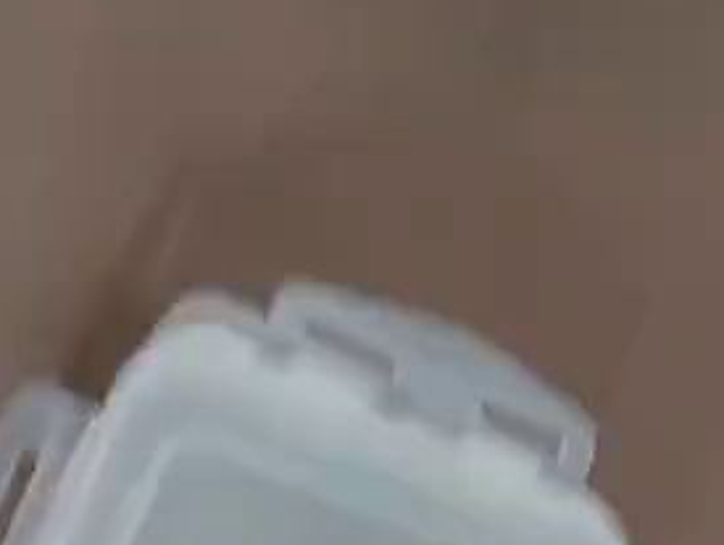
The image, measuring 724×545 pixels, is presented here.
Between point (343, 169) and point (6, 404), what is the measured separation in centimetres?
14.3

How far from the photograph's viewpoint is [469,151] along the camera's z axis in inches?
14.18

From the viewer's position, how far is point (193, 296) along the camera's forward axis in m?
0.354

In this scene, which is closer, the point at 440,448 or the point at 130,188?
the point at 440,448

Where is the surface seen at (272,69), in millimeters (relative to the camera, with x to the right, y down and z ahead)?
(-30, -66, 346)

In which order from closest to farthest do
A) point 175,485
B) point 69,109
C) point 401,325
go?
1. point 175,485
2. point 69,109
3. point 401,325

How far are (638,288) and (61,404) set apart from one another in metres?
0.212

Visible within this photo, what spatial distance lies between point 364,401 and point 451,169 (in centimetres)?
12.4

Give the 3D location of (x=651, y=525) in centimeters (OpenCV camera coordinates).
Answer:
(11.4, 10.0, 39.6)

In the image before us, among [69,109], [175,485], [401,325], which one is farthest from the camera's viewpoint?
[401,325]

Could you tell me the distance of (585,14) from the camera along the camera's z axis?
358 mm

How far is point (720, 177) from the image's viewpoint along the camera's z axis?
14.76 inches

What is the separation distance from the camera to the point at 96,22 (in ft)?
1.100

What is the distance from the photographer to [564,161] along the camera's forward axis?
366 mm

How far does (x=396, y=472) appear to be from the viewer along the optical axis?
9.86 inches

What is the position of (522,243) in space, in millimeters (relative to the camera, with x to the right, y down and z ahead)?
(57, -9, 369)

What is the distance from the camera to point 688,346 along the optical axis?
38.5 cm

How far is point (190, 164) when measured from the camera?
347mm

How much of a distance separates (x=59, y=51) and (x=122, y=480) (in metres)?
0.159

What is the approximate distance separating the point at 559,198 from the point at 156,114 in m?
0.141

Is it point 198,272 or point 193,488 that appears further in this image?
point 198,272
